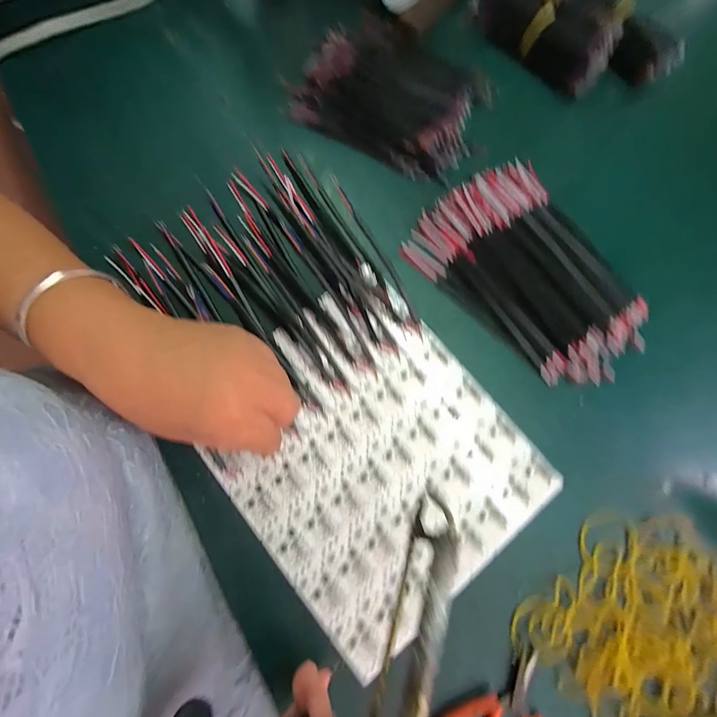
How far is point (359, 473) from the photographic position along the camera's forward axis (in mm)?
272

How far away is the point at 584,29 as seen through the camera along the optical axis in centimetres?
33.7

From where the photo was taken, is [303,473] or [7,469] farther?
[303,473]

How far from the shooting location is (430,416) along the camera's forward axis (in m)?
0.283

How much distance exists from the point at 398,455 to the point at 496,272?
175mm

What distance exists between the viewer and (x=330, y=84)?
33.2cm

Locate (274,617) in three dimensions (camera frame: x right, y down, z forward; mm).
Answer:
(-63, 196, 265)

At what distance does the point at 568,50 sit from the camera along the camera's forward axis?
0.330 m

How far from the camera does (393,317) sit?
299 mm

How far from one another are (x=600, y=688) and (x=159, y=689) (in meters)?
0.296

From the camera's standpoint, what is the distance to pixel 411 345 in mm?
295

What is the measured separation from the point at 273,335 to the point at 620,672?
13.78 inches

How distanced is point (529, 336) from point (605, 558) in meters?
0.177

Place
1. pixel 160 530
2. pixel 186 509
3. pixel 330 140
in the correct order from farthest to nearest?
pixel 330 140 > pixel 186 509 > pixel 160 530

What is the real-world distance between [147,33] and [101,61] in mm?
58

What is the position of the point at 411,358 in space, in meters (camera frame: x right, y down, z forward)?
(0.044, 0.000, 0.293)

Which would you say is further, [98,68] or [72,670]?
[98,68]

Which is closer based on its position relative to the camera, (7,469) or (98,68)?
(7,469)

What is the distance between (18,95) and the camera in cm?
35.4

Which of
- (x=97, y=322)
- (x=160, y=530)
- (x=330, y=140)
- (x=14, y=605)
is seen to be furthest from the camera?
(x=330, y=140)

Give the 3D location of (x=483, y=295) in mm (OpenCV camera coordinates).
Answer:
(108, -55, 303)

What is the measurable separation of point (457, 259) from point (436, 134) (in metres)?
0.123

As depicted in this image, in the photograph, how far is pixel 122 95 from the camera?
1.228 ft
